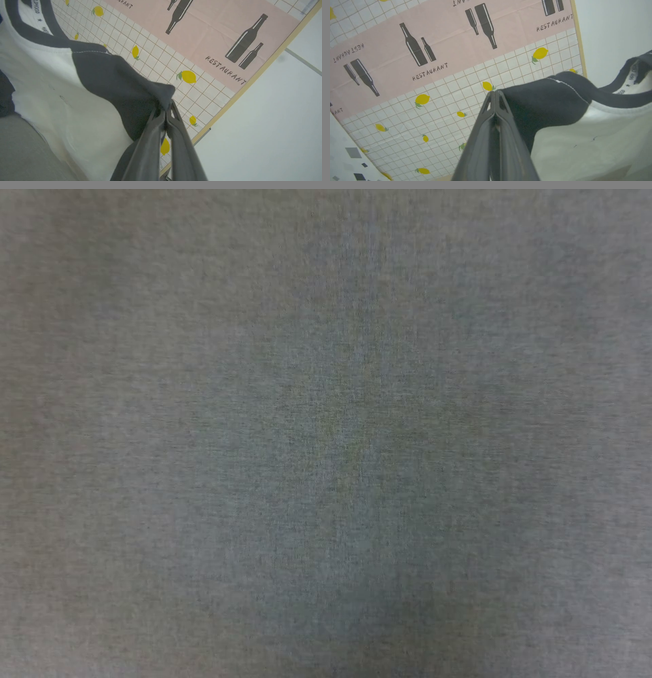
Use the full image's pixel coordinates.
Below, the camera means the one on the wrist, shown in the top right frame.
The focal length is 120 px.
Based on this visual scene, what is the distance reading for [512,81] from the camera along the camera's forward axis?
600mm

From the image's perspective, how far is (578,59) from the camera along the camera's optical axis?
0.590 meters

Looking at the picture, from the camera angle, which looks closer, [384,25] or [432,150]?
[384,25]

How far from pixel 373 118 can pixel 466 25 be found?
2.155ft

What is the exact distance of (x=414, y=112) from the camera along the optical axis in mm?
613

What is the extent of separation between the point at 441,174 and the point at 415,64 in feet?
2.209

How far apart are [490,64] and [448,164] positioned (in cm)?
63.3

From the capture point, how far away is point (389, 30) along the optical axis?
503mm

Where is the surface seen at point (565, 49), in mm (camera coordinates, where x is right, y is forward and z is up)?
(354, 573, 173)

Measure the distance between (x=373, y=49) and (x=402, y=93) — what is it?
8.80 inches

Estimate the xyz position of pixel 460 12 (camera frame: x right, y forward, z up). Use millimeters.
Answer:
(-121, 504, 304)

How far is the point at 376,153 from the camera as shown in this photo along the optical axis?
2.190 ft

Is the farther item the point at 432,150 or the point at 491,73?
the point at 432,150

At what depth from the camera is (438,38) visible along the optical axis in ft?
1.728

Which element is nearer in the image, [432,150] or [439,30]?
[439,30]

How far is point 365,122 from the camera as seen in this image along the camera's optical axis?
61.1cm

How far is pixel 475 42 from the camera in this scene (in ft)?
1.775
